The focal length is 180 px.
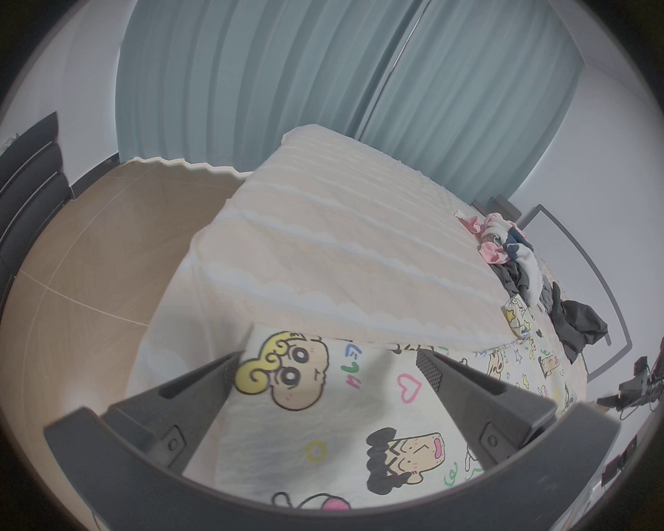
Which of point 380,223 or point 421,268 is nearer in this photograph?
point 421,268

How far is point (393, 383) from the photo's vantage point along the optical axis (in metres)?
0.100

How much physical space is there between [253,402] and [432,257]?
27.7cm

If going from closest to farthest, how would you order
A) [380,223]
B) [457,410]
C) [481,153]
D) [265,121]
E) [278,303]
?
[457,410], [278,303], [380,223], [265,121], [481,153]

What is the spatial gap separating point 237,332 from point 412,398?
0.121m

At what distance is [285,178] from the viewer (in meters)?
0.249

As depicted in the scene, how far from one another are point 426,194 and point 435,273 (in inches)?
18.00

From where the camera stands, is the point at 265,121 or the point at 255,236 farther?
the point at 265,121

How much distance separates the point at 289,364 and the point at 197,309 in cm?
7.0

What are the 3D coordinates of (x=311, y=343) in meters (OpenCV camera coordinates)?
(-0.011, 0.044, 0.098)

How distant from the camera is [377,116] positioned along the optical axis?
0.836 meters

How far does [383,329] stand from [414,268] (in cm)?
11.2

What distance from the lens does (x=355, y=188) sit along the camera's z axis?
317mm

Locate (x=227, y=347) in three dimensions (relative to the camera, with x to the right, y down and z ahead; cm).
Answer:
(-5.9, 4.7, 8.8)

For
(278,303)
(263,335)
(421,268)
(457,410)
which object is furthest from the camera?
(421,268)

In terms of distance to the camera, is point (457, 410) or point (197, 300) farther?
point (197, 300)

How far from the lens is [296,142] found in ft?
1.383

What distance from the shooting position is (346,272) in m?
0.165

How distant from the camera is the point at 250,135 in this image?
34.31 inches

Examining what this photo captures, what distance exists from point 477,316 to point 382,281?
0.162 meters

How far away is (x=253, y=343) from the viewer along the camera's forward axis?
0.087 m

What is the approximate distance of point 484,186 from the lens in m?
1.231

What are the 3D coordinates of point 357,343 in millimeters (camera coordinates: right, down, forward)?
(17, 51, 112)
